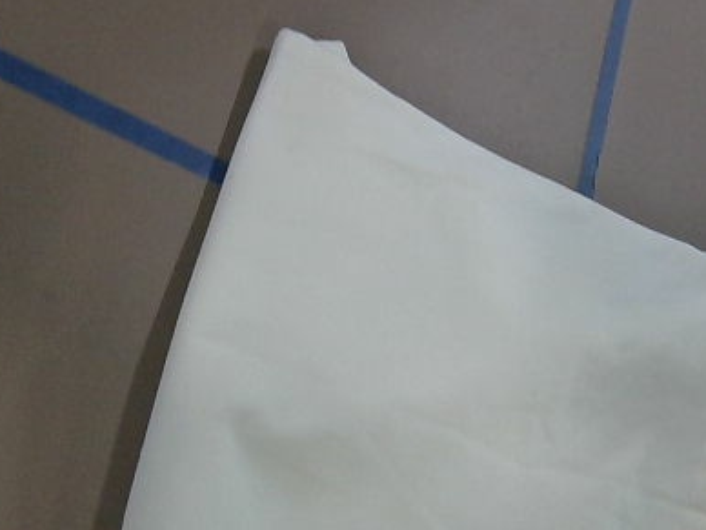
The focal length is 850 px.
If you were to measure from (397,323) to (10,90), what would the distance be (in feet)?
0.55

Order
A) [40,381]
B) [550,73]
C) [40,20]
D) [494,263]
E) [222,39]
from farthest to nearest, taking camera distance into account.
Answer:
[550,73], [494,263], [222,39], [40,20], [40,381]

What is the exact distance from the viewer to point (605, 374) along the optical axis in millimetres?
380

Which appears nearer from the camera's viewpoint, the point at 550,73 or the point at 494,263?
the point at 494,263

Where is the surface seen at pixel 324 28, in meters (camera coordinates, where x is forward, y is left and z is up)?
(0.358, 0.012, 0.100)

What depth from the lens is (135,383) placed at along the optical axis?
0.29 meters

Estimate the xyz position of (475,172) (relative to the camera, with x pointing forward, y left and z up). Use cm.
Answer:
(37.4, -5.5, 4.1)

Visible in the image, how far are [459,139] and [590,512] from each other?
0.563 ft

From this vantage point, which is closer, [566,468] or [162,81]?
[162,81]

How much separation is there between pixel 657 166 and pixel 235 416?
0.25 meters

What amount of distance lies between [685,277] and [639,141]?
0.237 feet

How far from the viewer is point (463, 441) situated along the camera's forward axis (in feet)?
1.12

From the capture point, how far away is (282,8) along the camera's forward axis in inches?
13.85

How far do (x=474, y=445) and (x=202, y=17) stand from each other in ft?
0.66

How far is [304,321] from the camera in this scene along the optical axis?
32.3 cm

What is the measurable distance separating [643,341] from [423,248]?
0.12 metres

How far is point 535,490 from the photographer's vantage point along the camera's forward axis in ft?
1.15

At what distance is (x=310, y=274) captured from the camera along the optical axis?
0.33m

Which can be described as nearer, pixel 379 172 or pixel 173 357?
pixel 173 357

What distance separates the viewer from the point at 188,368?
0.30 meters

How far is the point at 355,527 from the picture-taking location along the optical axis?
12.29 inches

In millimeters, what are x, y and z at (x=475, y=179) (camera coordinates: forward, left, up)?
(373, -54, 38)

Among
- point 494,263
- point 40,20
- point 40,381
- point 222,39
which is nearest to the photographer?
point 40,381
